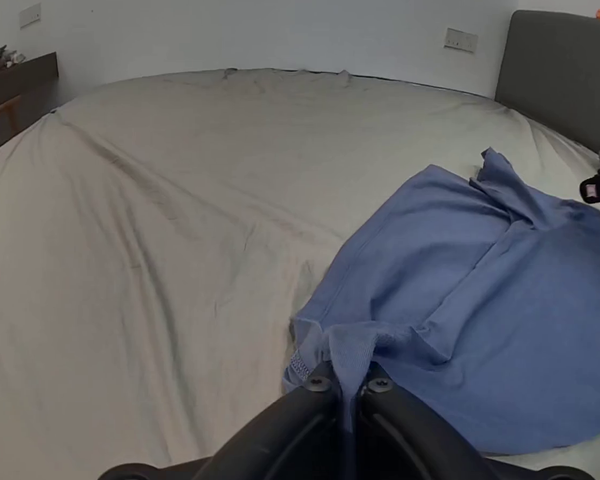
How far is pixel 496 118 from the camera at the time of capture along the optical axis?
0.836 m

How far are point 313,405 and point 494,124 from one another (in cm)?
98.5

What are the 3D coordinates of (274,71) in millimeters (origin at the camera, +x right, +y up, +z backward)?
(-128, 720, -1184)

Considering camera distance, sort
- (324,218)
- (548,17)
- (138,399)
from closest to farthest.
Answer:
(138,399), (324,218), (548,17)

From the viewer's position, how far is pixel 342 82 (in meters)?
1.056

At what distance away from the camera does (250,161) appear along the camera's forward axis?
0.461 metres

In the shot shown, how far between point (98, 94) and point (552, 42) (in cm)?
187.6

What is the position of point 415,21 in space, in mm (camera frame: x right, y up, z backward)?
(485, 991, -1069)

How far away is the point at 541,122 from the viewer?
928 millimetres

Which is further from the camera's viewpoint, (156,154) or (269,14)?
(269,14)

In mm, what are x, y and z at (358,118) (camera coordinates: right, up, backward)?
(131, 284, -666)

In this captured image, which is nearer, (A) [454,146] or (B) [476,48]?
(A) [454,146]

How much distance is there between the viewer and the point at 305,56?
1196mm

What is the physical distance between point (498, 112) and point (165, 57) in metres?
1.443

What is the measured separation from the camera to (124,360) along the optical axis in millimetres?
205

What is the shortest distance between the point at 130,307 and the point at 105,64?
150.9cm

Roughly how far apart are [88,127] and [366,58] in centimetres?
114.0

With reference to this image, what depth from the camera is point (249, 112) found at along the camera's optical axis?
0.679 meters

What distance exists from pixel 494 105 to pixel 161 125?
1251 millimetres

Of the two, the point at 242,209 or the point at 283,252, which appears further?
the point at 242,209

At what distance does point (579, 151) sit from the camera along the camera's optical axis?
2.247 ft

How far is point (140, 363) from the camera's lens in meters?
0.204

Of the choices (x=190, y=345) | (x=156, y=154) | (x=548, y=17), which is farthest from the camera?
(x=548, y=17)
